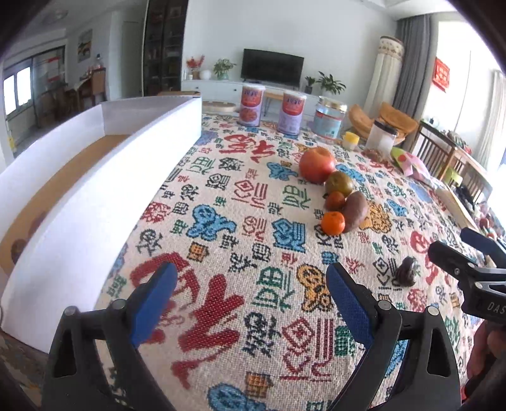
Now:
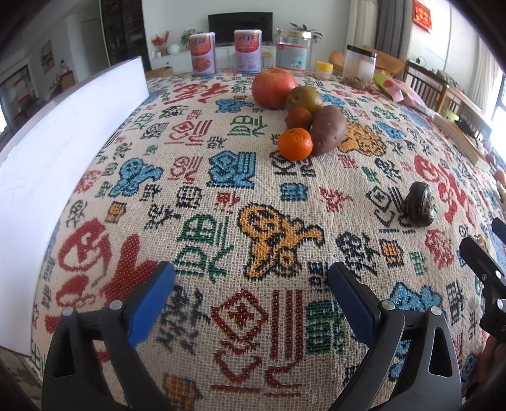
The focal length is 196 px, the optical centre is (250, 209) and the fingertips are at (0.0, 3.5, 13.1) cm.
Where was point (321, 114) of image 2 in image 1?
[353, 201]
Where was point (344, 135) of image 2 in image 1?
[364, 217]
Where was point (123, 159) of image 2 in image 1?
[193, 203]
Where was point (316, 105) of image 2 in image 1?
[348, 189]
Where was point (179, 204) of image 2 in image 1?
[255, 256]
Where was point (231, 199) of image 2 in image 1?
[291, 259]
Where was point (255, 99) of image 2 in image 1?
[300, 171]
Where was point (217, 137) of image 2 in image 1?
[275, 204]
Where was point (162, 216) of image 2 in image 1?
[242, 263]
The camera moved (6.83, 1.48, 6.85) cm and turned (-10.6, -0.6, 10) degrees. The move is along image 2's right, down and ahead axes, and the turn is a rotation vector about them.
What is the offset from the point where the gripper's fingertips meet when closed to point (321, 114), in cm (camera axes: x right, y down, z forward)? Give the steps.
In image 1: (353, 201)
Lens distortion: too large to triangulate
Estimated depth ≈ 17.7 cm
Right of the camera ≈ 7.4 cm
Down from the camera ≈ -9.9 cm
Offset = (right, down, depth) - fingertips = (7.4, -9.9, 17.7) - (0.0, 3.5, 13.1) = (7.4, -13.4, 4.6) cm
Would closing now pinch that exact spot? no
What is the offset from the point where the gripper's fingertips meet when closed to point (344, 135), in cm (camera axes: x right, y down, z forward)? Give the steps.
In image 1: (364, 217)
Lens distortion: too large to triangulate
Estimated depth ≈ 17.7 cm
Right of the camera ≈ 9.8 cm
Down from the camera ≈ -7.8 cm
Offset = (right, down, depth) - fingertips = (9.8, -7.8, 17.7) - (0.0, 3.5, 13.1) = (9.8, -11.3, 4.6) cm
Would closing now pinch that exact spot? no
